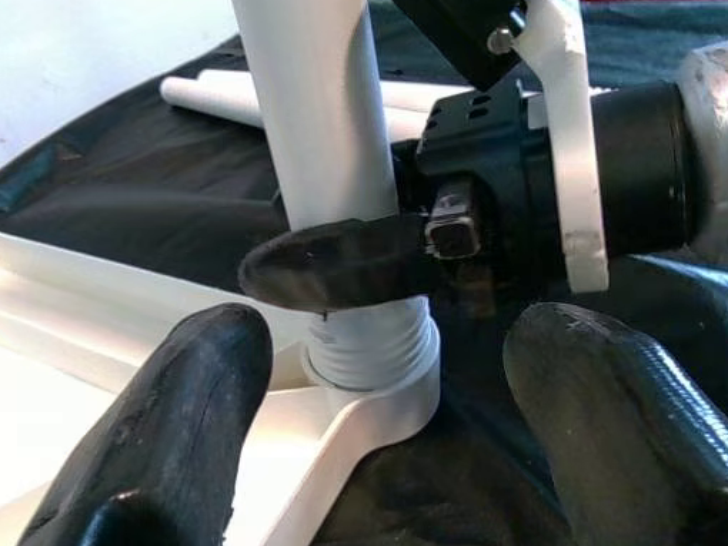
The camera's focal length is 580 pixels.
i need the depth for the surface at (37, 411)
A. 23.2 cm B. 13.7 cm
A
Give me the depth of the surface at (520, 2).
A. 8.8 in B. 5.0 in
B
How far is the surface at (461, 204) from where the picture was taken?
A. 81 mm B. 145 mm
B
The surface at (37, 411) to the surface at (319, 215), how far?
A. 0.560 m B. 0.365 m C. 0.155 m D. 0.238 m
C
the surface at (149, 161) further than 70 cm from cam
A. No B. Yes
A
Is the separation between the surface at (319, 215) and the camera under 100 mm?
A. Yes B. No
B
